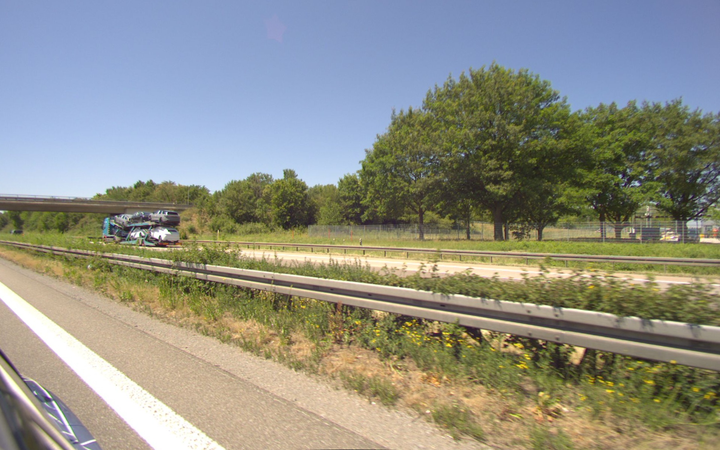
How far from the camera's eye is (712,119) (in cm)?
3954

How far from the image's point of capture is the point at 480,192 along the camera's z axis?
39.8 metres

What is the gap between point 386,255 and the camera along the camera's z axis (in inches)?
1186

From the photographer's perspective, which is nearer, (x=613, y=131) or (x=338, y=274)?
(x=338, y=274)

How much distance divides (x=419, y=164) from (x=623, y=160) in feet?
78.6

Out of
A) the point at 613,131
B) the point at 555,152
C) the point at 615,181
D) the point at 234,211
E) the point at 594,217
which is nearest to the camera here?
the point at 555,152

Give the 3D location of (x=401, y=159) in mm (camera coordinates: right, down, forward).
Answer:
(5175, -6869, 41307)

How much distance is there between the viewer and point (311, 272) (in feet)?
48.6

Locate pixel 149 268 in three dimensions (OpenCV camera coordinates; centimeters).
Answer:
(-503, 107, 919)

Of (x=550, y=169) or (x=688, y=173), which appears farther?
(x=688, y=173)

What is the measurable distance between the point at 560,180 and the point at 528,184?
4.02m

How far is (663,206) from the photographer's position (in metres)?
42.8

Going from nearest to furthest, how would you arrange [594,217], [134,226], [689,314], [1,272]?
[689,314]
[1,272]
[134,226]
[594,217]

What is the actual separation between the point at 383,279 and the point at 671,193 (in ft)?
135

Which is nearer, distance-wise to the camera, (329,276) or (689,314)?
(689,314)

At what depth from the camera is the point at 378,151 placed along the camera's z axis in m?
44.1

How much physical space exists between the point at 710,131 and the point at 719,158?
2776mm

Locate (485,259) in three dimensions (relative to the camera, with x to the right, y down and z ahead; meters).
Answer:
(8.63, 2.31, 24.62)

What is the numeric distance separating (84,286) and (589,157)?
41.0 meters

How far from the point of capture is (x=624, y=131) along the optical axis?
131 feet

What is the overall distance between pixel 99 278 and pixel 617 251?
2509 centimetres

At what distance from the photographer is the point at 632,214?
48548mm

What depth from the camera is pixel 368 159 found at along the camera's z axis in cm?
5052
